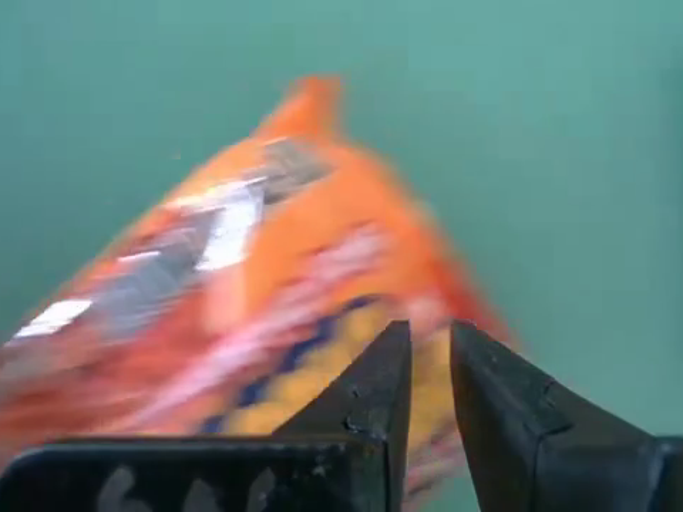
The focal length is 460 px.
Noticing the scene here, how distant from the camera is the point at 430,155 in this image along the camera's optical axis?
0.142 m

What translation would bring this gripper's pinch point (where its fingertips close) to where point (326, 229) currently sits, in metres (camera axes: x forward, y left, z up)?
(0.001, 0.025, 0.026)

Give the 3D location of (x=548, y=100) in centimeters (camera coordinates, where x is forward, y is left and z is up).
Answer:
(13.7, -6.4, 4.8)

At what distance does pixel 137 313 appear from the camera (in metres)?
0.107

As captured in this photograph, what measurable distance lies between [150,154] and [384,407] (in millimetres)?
115

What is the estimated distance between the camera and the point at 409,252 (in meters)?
0.110

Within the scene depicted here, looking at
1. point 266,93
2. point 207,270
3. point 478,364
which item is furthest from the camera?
point 266,93

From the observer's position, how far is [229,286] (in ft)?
0.350

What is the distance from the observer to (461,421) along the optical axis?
3.57 inches

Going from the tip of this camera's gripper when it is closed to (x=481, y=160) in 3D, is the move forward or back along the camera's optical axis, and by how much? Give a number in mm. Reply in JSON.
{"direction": "forward", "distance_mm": 34}

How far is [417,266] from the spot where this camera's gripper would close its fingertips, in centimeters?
1.8

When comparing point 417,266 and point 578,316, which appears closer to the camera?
point 417,266

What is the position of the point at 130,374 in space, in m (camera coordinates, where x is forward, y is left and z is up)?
(0.108, 0.047, -0.027)

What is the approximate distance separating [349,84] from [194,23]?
0.155 ft

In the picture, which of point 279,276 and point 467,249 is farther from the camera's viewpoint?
point 467,249

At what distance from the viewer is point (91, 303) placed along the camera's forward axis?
0.358ft

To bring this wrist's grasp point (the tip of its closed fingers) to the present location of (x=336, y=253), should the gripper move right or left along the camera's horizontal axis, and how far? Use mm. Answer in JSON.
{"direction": "left", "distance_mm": 23}

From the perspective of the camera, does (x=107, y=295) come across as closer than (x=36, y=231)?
Yes

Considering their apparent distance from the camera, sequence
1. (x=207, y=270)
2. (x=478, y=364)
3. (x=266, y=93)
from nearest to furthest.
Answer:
(x=478, y=364) < (x=207, y=270) < (x=266, y=93)

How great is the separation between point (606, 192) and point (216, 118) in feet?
0.409

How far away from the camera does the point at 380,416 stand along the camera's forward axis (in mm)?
62

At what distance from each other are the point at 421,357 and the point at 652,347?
0.098 m

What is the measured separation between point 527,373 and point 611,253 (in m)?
0.096

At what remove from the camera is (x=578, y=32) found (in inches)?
5.21

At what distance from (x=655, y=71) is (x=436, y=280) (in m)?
0.100

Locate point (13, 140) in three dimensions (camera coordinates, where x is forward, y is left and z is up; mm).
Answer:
(146, 96, 34)

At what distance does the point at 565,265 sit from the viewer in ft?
0.482
